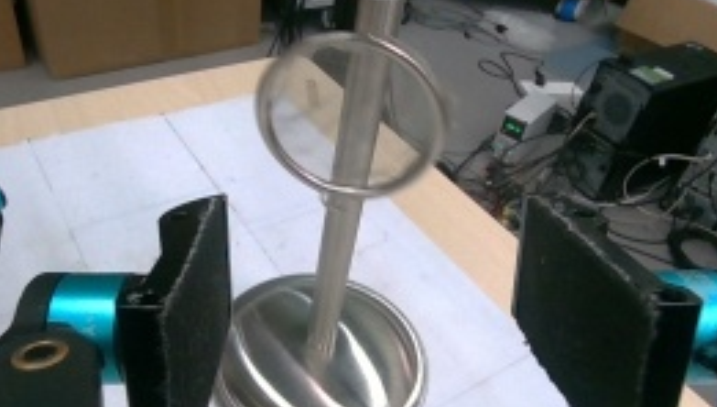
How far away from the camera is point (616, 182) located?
1643 millimetres

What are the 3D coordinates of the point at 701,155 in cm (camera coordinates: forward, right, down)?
(154.0, 84.3, -11.7)

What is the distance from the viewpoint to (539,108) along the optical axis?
1.749m

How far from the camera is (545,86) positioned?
211.5 centimetres

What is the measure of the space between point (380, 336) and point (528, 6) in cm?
265.6

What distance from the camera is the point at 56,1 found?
5.558 ft

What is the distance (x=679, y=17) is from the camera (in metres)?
2.248

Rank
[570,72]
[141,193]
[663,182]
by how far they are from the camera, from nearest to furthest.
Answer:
1. [141,193]
2. [663,182]
3. [570,72]

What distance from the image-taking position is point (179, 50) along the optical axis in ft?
6.681

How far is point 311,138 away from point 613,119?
1.492m

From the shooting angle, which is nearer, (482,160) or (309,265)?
(309,265)

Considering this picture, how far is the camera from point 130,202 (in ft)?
1.602

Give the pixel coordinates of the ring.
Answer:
(273,97)

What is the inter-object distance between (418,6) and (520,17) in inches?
17.43

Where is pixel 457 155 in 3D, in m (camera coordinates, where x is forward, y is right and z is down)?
(1.778, 0.285, -0.139)

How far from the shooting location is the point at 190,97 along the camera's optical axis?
0.662 m

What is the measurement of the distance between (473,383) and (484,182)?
1.327 m

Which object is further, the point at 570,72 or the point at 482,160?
the point at 570,72
